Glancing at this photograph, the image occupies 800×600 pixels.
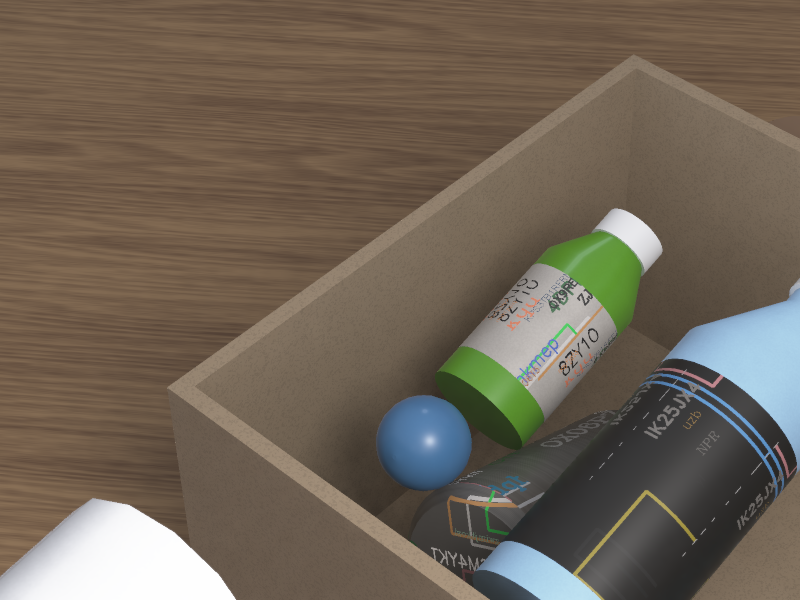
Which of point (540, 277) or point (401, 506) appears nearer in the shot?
point (540, 277)

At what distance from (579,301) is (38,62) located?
51.9 cm

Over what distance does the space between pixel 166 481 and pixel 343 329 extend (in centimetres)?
17.4

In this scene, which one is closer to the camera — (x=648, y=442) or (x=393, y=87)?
(x=648, y=442)

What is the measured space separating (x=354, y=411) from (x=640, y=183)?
0.20m

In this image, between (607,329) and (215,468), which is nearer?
(215,468)

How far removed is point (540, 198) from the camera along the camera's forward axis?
3.047ft

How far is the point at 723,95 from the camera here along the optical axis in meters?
1.20

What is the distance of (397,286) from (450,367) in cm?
5.2

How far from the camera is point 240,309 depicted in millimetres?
1069

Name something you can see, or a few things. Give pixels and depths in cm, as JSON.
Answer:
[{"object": "ball", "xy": [423, 443], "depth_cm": 79.8}]

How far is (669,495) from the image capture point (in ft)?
2.40

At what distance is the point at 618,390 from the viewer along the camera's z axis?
39.95 inches

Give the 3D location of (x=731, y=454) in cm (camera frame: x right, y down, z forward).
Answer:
(12.5, 5.8, 74.0)

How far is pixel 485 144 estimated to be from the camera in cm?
116.7

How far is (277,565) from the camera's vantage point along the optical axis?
2.645ft

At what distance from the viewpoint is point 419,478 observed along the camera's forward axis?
80.4 centimetres

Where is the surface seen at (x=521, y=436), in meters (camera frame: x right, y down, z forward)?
(0.052, 0.058, 0.836)
